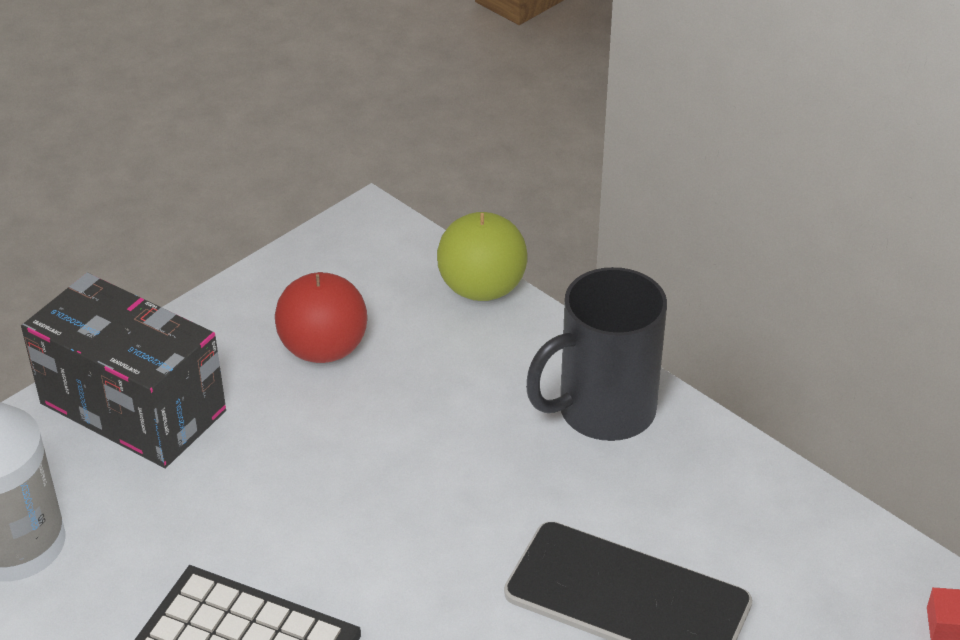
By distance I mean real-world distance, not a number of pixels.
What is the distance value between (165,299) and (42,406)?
149.1cm

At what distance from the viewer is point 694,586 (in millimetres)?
1130

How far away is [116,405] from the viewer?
120.5cm

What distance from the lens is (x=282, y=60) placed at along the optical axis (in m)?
3.259

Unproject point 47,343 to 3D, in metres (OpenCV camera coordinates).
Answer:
(-0.311, 0.017, 1.208)

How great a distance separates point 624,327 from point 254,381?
28.5 cm

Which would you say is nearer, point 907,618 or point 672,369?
point 907,618

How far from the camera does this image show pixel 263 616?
43.34 inches

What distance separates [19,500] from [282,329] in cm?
25.5

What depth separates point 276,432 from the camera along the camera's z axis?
1.247 m

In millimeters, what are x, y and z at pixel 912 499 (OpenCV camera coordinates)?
(429, 178, 1669)

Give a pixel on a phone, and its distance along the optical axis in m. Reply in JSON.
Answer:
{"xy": [621, 590], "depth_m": 1.128}

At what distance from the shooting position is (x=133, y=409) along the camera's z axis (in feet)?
3.918

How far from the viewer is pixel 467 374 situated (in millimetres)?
1293

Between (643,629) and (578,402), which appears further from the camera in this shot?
(578,402)

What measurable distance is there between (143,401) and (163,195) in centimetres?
181.7

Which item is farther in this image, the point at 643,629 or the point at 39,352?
the point at 39,352

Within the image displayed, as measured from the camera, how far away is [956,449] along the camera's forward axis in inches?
62.58
